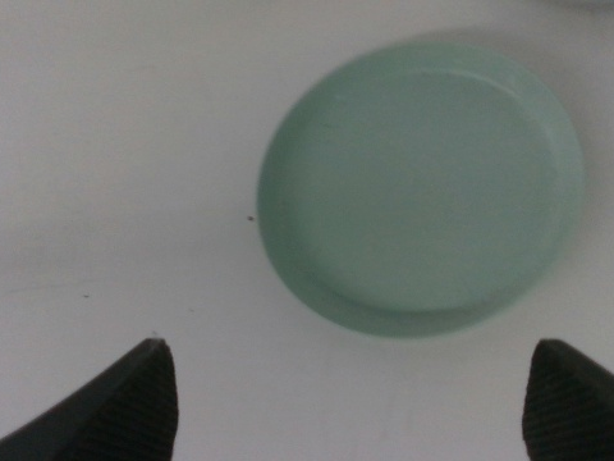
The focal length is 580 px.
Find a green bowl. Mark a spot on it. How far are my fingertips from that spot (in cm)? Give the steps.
Where the fingertips would meet: at (345, 389), depth ≈ 11.9 cm
Green bowl: at (422, 178), depth ≈ 35.0 cm
Ahead = object depth - fingertip depth = 35.0 - 11.9 = 23.1 cm
Right of the fingertips ≈ 6.1 cm
Down from the fingertips ≈ -6.5 cm
Straight-line distance = √(ahead² + right² + down²) = √(23.1² + 6.1² + (-6.5)²) = 24.8 cm
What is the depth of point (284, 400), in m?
0.325
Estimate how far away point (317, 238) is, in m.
0.355
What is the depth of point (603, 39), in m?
0.350
